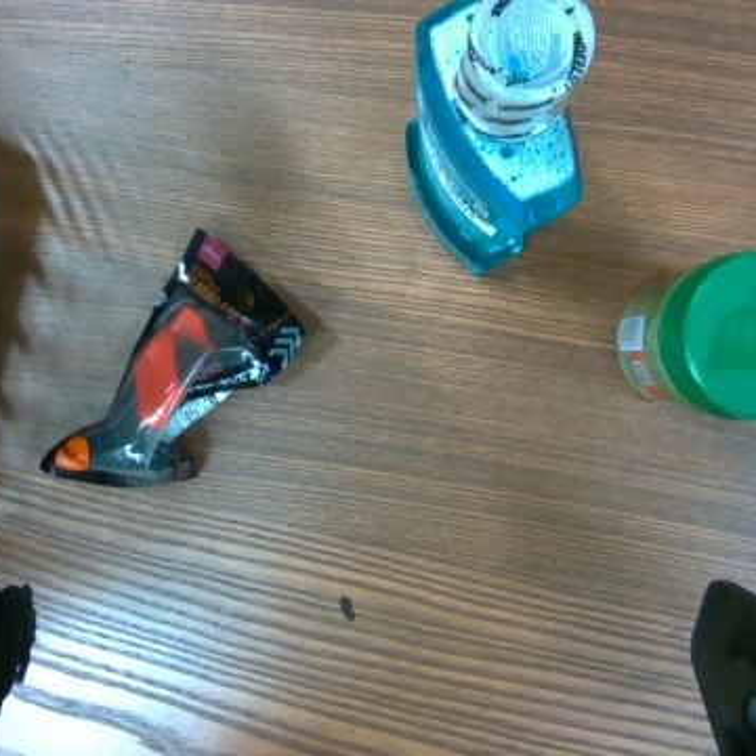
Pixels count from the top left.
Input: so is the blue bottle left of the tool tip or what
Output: No
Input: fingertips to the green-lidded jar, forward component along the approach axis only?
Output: ~16.3 centimeters
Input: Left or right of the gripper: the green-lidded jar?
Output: Right
